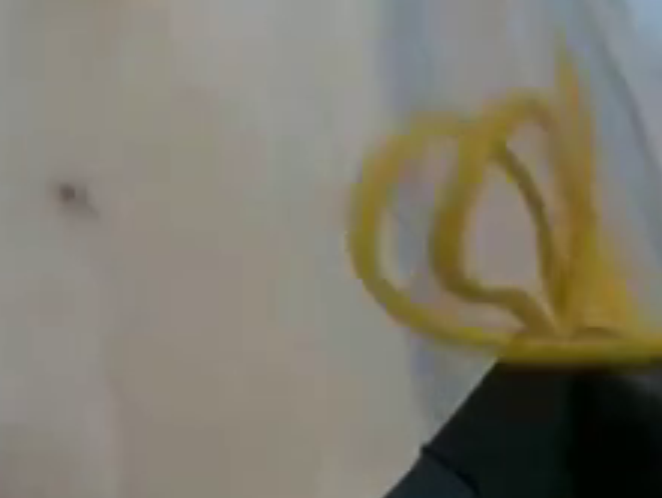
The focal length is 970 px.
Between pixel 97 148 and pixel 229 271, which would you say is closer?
pixel 229 271

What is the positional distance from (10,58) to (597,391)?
9.66 inches

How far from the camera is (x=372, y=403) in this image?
8.96 inches

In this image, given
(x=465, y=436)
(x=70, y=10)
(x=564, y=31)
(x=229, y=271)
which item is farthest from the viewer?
(x=70, y=10)

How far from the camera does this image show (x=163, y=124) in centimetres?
27.3

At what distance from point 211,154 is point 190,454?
81 millimetres

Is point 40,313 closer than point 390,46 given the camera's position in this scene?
Yes

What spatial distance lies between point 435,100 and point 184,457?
113 mm

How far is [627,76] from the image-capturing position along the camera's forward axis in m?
0.26

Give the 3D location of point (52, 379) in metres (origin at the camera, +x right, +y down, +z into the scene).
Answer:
(-0.065, 0.030, 0.243)

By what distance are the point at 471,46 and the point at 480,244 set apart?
0.206ft

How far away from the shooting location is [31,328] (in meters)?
0.25

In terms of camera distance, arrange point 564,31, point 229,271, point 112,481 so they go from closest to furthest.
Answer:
point 112,481 < point 229,271 < point 564,31

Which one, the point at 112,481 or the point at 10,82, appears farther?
the point at 10,82

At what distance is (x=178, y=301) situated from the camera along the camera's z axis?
24.7cm

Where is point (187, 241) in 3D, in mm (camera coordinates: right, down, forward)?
(-36, -2, 255)

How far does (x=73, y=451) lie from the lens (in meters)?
0.23

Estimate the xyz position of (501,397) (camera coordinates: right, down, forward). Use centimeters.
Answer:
(1.5, 1.3, 8.5)

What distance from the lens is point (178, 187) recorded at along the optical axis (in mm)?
263

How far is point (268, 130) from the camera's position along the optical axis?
268 millimetres

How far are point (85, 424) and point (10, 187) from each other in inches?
2.84

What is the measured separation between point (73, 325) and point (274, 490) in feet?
0.22

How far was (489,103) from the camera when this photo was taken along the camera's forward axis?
261 mm
